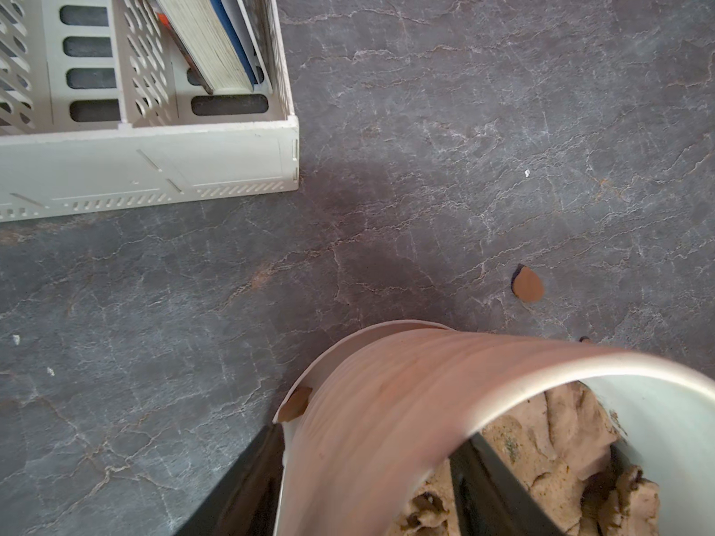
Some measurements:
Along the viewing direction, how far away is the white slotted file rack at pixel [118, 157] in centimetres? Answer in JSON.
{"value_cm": 16.4}

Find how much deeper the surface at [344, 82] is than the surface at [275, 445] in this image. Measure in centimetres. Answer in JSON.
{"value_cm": 18.2}

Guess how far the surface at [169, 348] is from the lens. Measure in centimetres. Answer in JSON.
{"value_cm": 22.1}

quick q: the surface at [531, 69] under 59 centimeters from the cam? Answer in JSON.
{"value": true}

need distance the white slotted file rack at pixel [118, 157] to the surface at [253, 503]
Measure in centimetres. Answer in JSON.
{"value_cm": 17.4}

